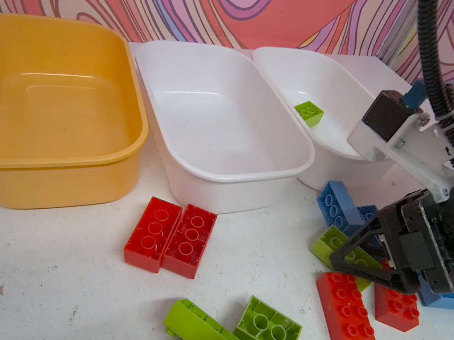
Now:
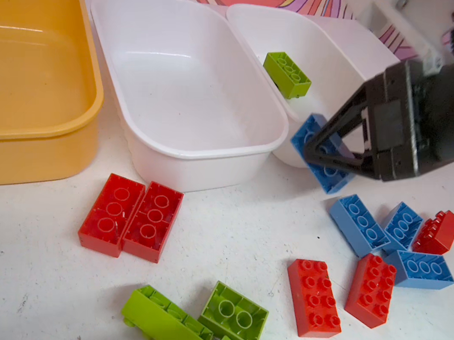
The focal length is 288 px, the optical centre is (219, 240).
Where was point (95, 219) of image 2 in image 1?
[139, 237]
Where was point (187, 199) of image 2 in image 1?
[219, 220]
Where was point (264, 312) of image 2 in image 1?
[298, 327]
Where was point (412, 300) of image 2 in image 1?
[447, 320]
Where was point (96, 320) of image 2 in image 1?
[139, 331]
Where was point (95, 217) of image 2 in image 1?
[139, 235]
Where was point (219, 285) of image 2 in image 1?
[253, 300]
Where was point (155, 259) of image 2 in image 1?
[192, 275]
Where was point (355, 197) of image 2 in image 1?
hidden
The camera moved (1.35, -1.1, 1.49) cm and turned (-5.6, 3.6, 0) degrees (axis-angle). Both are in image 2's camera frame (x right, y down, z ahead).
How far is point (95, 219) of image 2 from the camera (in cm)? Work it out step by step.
Same point in image 1: (139, 237)
Lens distortion: small
Without the rotation = (139, 237) rotated by (5.6, -3.6, 0) degrees = (119, 208)
Disparity in x = 119 - 95 = 24 px
Pixels from centre = 119 - 219 = -100 px
Depth = (focal length × move right - pixels from centre × move ahead) / disparity = (288 × 1.35 - (-100) × 1.49) / 24 = (388.8 - (-149)) / 24 = 537.8 / 24 = 22.4 cm
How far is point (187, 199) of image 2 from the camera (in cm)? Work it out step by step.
Same point in image 1: (219, 220)
Lens distortion: small
Without the rotation = (219, 220) rotated by (5.6, -3.6, 0) degrees = (201, 191)
Disparity in x = 201 - 187 = 14 px
Pixels from centre = 201 - 219 = -18 px
Depth = (focal length × move right - pixels from centre × move ahead) / disparity = (288 × 1.35 - (-18) × 1.49) / 14 = (388.8 - (-26.82)) / 14 = 415.62 / 14 = 29.7 cm
